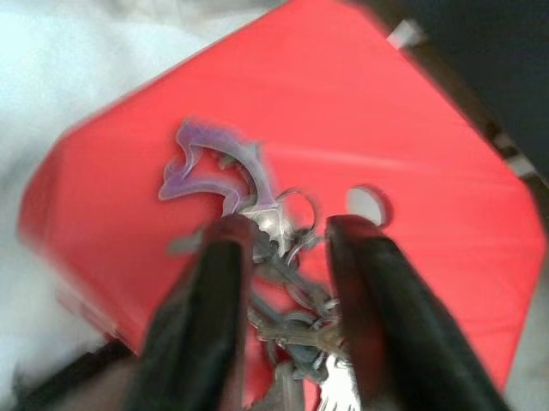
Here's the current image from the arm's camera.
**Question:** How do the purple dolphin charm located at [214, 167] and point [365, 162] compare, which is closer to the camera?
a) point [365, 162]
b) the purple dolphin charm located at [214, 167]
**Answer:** b

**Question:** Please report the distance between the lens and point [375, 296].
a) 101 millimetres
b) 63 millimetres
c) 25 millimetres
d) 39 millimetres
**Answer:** b

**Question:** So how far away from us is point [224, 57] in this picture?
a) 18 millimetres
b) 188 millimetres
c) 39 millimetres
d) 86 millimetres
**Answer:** b

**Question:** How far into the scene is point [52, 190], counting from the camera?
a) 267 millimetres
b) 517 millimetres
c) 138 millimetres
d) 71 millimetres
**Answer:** c

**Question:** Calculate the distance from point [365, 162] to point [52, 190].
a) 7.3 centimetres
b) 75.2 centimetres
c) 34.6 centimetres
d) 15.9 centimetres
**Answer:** d

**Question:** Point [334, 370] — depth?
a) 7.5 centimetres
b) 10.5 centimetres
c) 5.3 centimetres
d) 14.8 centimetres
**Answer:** d

